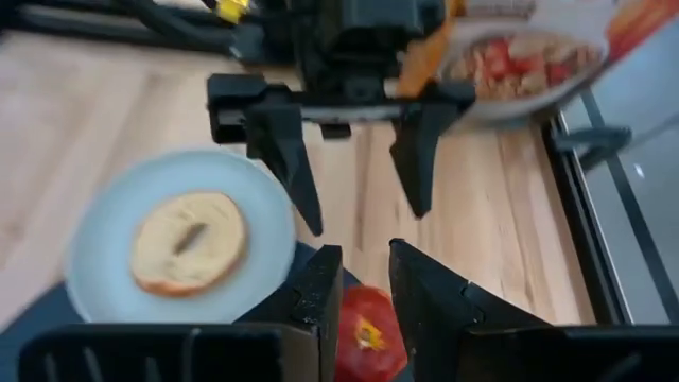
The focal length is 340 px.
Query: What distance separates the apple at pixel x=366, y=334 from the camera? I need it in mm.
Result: 238 mm.
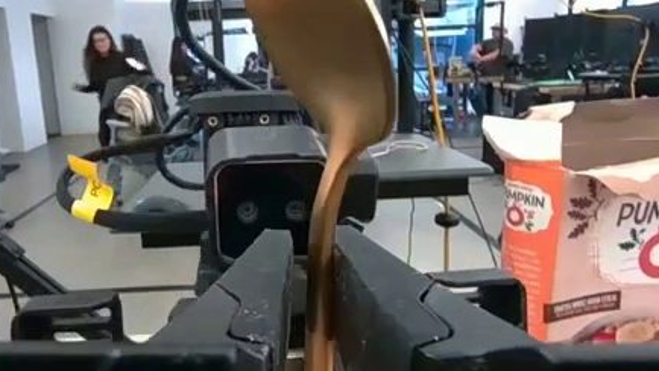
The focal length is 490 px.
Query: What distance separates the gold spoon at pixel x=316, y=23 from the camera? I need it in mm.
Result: 100 mm.
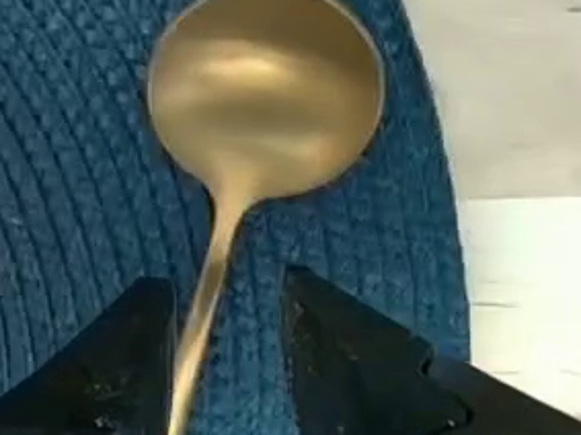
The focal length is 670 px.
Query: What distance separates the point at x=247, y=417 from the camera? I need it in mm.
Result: 141 mm.
